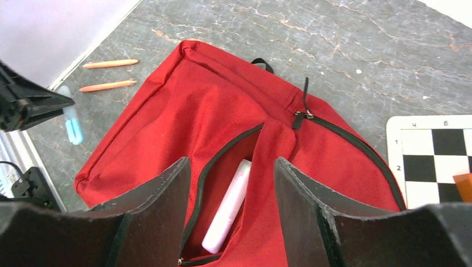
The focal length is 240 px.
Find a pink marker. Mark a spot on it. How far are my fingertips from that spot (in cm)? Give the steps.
Where the fingertips would meet: pixel (232, 161), depth ≈ 15.0 cm
Pink marker: pixel (230, 206), depth ≈ 29.2 cm
Ahead = object depth − fingertip depth = 29.2 − 15.0 = 14.2 cm
Right of the fingertips ≈ -0.4 cm
Down from the fingertips ≈ 7.0 cm
Total distance = √(ahead² + right² + down²) = √(14.2² + (-0.4)² + 7.0²) = 15.8 cm
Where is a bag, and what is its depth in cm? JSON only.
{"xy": [214, 111], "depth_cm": 28.5}
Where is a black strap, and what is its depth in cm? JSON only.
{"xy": [259, 59], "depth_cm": 40.1}
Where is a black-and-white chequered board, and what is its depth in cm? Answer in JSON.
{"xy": [428, 139], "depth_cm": 33.3}
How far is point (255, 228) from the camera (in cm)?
29.6
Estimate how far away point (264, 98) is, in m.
0.31
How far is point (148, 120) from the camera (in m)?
0.35
